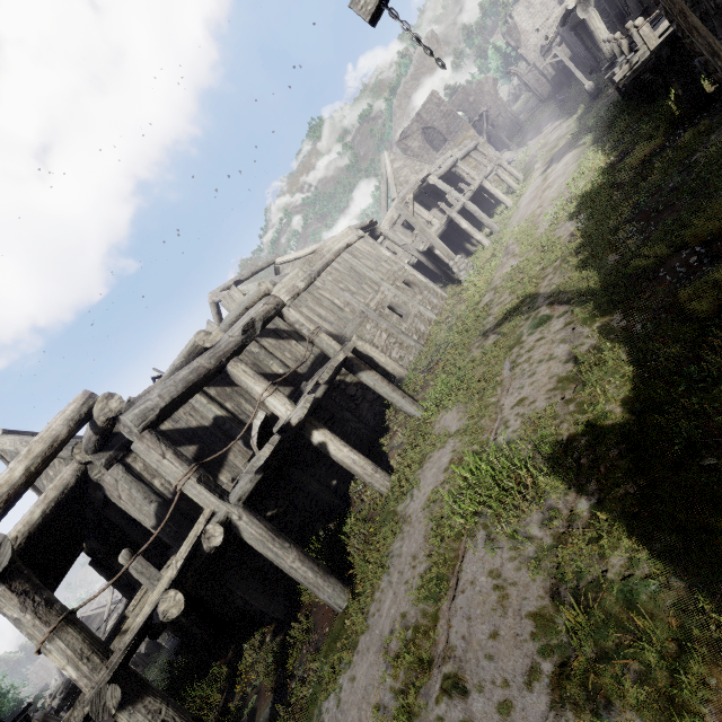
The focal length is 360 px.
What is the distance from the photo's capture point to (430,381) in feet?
34.5

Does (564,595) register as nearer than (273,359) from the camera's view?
Yes

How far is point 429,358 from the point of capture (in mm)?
12516

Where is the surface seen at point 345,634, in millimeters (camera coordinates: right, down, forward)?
(-223, 4011, 5293)

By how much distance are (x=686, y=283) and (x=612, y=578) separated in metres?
4.17

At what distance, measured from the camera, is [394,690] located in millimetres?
3885

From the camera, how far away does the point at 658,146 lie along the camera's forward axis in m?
9.30

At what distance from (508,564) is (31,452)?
672 centimetres

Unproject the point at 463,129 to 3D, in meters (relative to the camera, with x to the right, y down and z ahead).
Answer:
(10.31, -23.42, 36.47)

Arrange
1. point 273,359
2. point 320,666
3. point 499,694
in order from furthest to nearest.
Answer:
point 273,359 > point 320,666 > point 499,694

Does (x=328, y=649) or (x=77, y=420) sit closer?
(x=328, y=649)

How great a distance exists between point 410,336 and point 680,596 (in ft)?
40.4

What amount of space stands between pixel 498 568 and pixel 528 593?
1.70ft

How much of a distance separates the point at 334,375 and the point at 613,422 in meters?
5.79

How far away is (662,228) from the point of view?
636cm

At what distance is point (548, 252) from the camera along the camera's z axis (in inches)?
377

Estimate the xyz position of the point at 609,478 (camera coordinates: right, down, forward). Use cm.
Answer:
(241, 114, 350)

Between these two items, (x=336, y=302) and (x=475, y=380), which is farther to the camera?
(x=336, y=302)

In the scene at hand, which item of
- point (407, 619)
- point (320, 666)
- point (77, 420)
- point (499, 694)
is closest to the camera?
point (499, 694)

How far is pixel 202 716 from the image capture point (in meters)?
7.11

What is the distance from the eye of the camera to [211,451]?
859cm

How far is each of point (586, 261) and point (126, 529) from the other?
41.7 feet

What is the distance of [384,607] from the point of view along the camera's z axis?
4918mm
